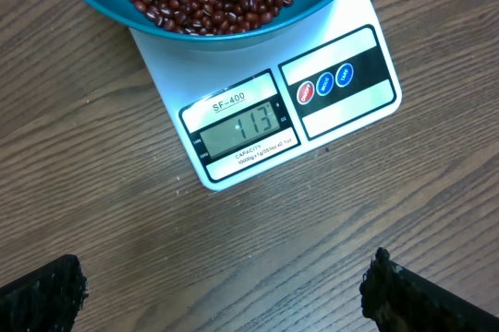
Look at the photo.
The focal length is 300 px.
Prompt: Do you know how far the fingertips are from the display at x=254, y=123?
Options: 25 centimeters | 13 centimeters
Response: 13 centimeters

Prompt: Robot, how far are your fingertips from the scale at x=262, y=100?
Options: 14 centimeters | 7 centimeters
Response: 14 centimeters

